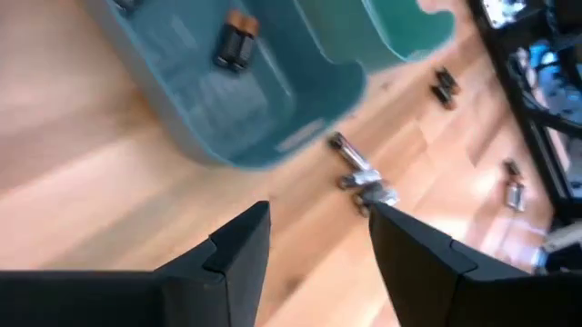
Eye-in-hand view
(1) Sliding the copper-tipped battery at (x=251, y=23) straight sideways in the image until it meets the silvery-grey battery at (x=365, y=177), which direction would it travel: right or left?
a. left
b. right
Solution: b
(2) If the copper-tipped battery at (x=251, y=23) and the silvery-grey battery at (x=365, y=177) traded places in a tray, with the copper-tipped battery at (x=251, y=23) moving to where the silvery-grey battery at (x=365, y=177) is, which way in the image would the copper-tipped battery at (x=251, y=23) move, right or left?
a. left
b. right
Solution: b
